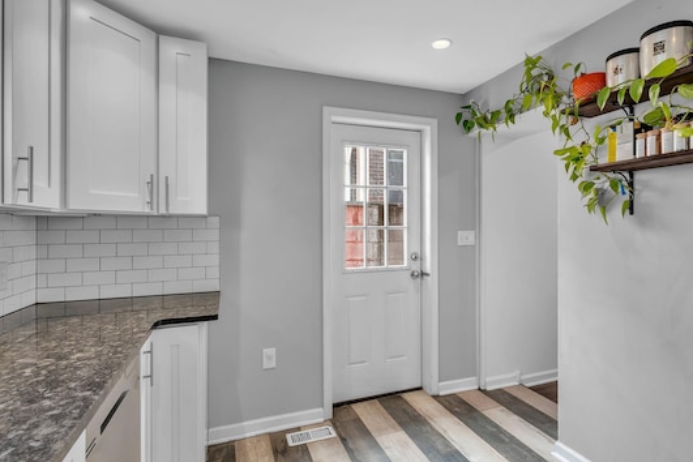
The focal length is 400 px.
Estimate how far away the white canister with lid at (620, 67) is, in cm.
167.0
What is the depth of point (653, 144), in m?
1.560
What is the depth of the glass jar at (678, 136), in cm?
145.1
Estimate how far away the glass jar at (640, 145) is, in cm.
161.9
